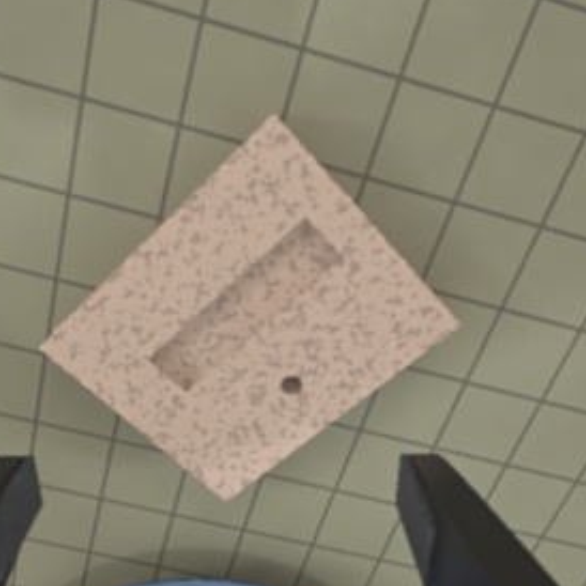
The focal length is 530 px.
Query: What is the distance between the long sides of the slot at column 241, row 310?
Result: 17 mm
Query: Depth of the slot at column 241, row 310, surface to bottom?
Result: 4 mm
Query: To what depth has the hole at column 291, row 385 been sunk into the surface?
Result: 8 mm
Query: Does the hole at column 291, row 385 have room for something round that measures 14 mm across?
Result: no
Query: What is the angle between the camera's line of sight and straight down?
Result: 21°
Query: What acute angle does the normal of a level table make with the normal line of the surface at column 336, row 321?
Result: 0°
